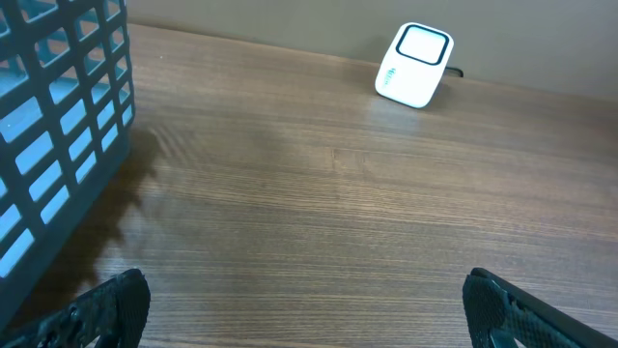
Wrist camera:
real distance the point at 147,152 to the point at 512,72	67.1 cm
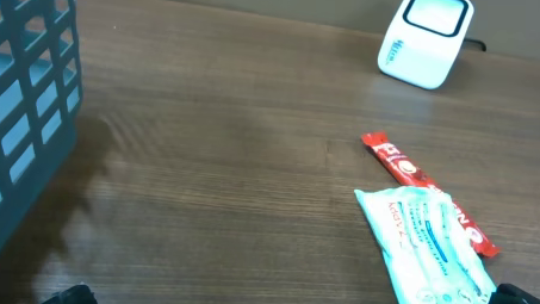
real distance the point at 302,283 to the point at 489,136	30.3 cm
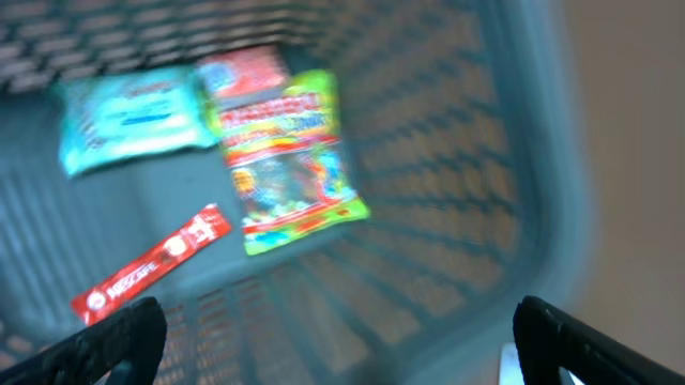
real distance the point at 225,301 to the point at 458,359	21.7 cm
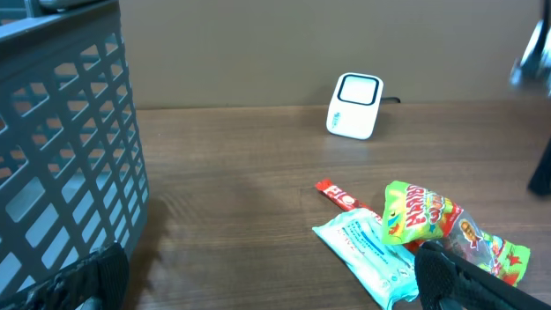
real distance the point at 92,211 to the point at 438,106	71.9 cm
